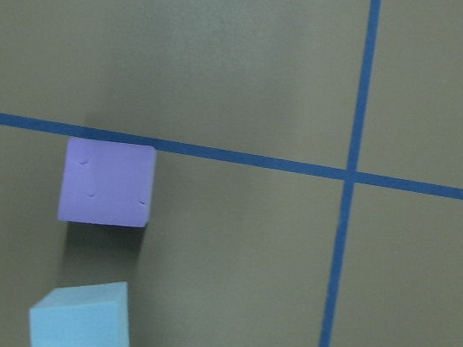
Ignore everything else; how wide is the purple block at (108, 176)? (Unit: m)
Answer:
roughly 0.064 meters
